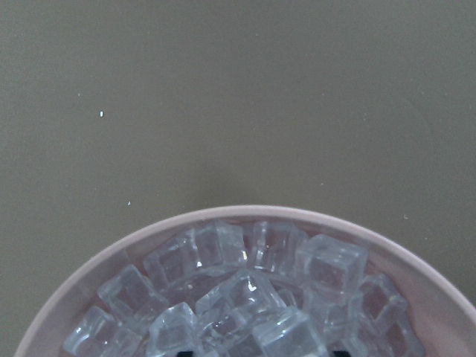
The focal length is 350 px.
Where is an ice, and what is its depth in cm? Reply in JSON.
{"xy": [129, 295], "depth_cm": 16.0}
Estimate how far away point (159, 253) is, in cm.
16.1
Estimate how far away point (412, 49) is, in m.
0.211
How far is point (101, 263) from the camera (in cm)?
12.9
